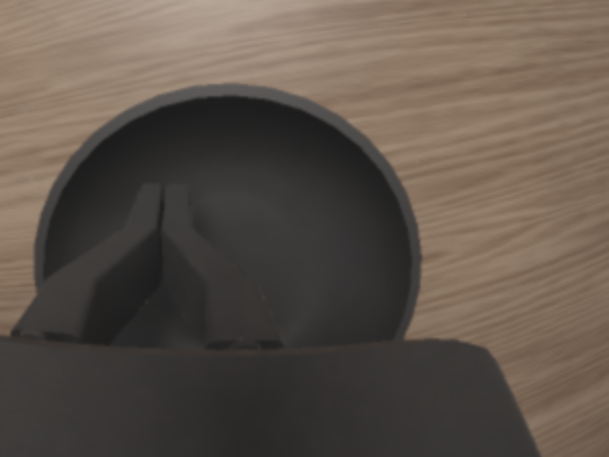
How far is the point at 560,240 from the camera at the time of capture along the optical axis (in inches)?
6.59

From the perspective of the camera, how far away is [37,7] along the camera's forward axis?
0.12m

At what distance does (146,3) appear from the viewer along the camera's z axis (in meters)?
0.12

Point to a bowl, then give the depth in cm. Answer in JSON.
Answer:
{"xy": [255, 208], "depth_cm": 14.1}

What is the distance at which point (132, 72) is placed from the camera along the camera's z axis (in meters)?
0.13

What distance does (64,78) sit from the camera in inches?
4.91

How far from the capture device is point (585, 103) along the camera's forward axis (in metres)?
0.15

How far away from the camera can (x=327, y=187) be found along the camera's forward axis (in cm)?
13.7

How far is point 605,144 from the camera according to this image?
16.1cm
